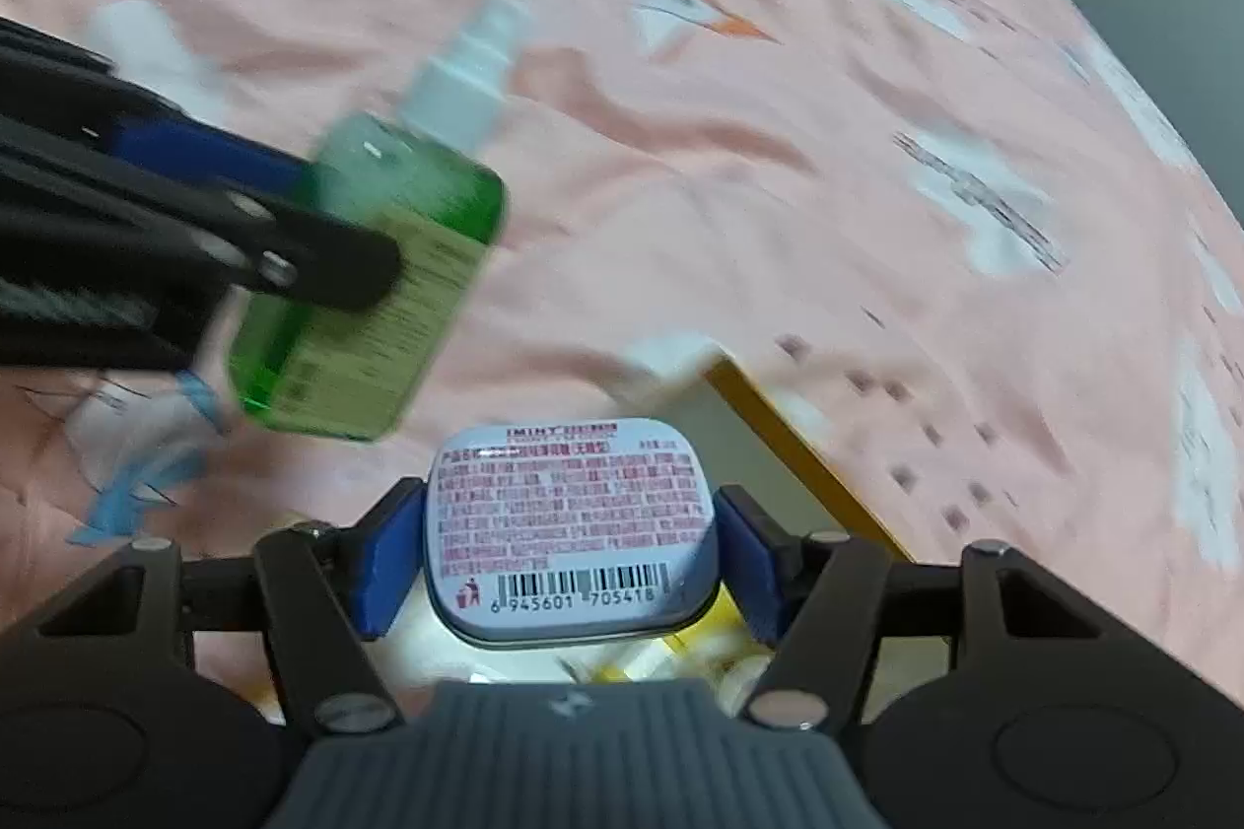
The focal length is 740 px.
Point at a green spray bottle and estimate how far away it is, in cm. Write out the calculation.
Location: (309, 369)
Endpoints: (308, 169), (481, 260)
Apparent span = √((481 - 308)² + (260 - 169)²) = 195 px
Physical span ≈ 4.7 cm
Depth = focal length × physical span / apparent span = 740 × 4.7 / 195 = 17.8 cm
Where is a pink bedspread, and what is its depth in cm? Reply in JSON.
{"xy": [812, 133], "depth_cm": 50.3}
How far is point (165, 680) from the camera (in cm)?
5.5
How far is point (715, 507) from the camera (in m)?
0.13
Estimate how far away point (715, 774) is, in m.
0.05
